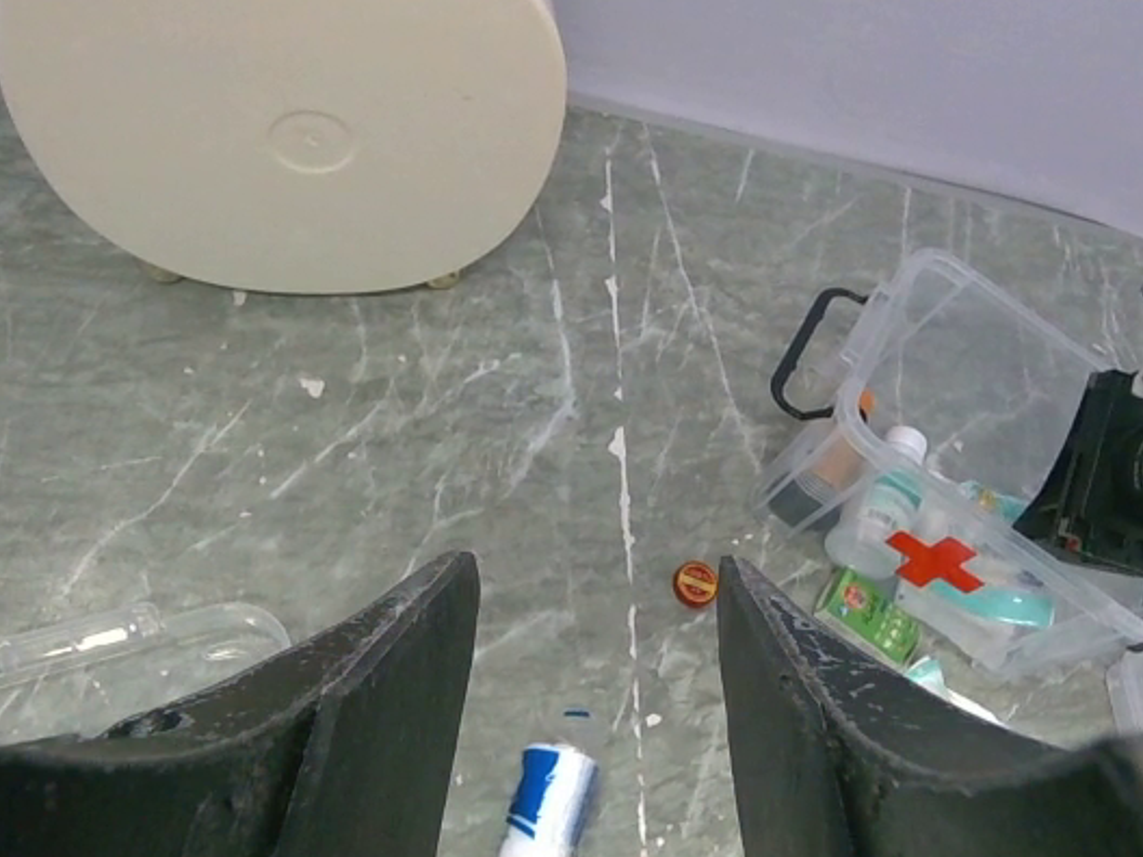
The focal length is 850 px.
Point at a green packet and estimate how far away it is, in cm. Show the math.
Position in the image: (851, 604)
Opposite edges: (825, 588), (916, 645)
Span in pixels = √((916 - 825)² + (645 - 588)²) = 107 px
Physical span ≈ 6.4 cm
Depth = focal length × physical span / span in pixels = 850 × 6.4 / 107 = 50.8 cm
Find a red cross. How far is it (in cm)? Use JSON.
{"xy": [927, 561], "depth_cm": 47.9}
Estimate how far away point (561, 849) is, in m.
0.381
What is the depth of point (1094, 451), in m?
0.430
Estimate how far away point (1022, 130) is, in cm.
71.2
